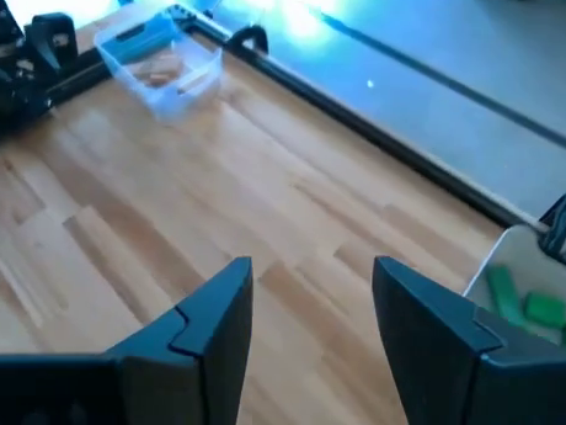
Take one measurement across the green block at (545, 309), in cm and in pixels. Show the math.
Physical span ~ 3.5 cm
Edge pixels: (542, 324), (549, 295)
Span in the image = sqrt((549 - 542)**2 + (324 - 295)**2) = 30 px
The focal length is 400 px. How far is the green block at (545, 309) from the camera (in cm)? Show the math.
Depth = focal length * physical span / span in the image = 400 * 3.5 / 30 = 46.7 cm
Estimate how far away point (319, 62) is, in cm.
213.5
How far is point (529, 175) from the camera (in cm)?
167.3
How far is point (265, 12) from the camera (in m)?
2.43
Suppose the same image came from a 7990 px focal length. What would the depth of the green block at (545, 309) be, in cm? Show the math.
Depth = focal length * physical span / span in the image = 7990 * 3.5 / 30 = 932.2 cm
